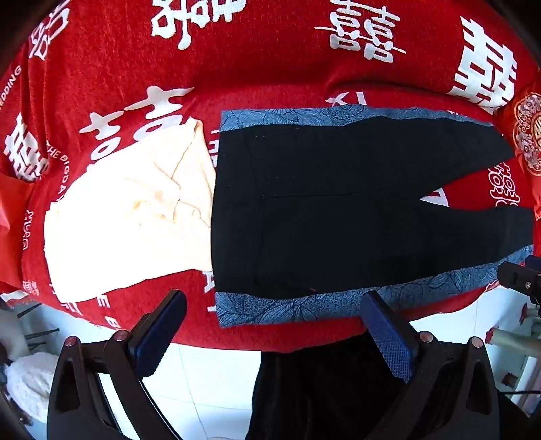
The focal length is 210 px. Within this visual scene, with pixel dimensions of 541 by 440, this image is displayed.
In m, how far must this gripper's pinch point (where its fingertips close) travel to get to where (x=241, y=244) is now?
0.15

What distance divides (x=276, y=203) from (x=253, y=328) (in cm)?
18.4

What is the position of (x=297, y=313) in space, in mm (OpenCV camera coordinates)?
(31, 107, 250)

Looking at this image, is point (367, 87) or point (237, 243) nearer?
point (237, 243)

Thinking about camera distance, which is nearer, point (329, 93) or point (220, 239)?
point (220, 239)

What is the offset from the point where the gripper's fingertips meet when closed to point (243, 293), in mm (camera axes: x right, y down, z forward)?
(-37, 46, 128)

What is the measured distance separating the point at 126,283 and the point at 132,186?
17.5cm

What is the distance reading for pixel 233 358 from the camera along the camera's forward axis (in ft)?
2.51

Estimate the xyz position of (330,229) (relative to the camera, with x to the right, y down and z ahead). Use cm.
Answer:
(7.7, -0.1, 27.2)

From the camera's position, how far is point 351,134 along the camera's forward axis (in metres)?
0.32

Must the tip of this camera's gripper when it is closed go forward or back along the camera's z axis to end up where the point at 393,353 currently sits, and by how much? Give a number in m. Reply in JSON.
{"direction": "back", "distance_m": 0.064}

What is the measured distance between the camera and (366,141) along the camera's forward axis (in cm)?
30.7

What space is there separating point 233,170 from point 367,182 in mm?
204

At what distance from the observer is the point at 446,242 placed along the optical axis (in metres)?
0.25

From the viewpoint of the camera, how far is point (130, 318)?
0.30 metres

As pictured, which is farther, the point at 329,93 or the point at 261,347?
the point at 329,93

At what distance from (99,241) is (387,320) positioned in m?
0.46

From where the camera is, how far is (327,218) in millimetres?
276

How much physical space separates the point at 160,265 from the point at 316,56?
48.5cm

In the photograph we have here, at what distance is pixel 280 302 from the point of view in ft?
0.84

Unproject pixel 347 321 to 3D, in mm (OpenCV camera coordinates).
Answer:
(115, 140, 285)

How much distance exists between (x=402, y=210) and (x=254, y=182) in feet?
0.74

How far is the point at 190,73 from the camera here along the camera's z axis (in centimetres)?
31.0

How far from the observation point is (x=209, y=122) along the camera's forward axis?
355mm

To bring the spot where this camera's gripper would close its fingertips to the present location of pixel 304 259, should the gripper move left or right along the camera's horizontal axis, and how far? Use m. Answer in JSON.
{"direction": "right", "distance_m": 0.042}
